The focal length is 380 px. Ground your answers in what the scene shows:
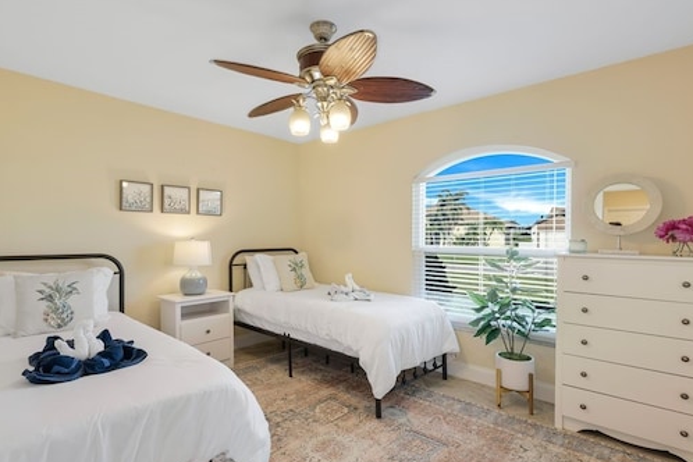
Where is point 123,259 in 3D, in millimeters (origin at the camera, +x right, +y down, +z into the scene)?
(-2061, 266, 3411)

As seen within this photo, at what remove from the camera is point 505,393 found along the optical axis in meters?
3.14

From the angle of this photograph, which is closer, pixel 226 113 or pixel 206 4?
pixel 206 4

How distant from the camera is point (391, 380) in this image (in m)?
2.68

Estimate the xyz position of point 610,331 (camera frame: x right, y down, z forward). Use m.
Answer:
(1.65, 0.64, 2.45)

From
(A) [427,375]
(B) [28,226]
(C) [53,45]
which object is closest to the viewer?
(C) [53,45]

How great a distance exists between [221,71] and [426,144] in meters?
2.00

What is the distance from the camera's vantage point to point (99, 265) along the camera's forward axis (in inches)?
128

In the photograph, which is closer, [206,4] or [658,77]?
[206,4]

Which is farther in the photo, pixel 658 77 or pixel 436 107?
pixel 436 107

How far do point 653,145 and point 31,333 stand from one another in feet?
14.1

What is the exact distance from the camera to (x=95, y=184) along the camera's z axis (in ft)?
10.7

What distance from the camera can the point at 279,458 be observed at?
2178mm

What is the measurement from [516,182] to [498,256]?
66cm

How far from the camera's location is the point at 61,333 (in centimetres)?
239

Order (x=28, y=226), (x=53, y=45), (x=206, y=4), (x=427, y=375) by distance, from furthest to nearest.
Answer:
(x=427, y=375) → (x=28, y=226) → (x=53, y=45) → (x=206, y=4)

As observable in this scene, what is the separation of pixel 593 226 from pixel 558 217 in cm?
31

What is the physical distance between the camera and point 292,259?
13.8ft

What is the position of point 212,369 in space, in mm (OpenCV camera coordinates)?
(-654, 673, 1800)

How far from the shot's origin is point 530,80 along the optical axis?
121 inches

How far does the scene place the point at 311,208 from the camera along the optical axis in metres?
4.93

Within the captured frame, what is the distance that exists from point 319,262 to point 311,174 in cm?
114

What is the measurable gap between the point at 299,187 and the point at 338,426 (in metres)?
3.19
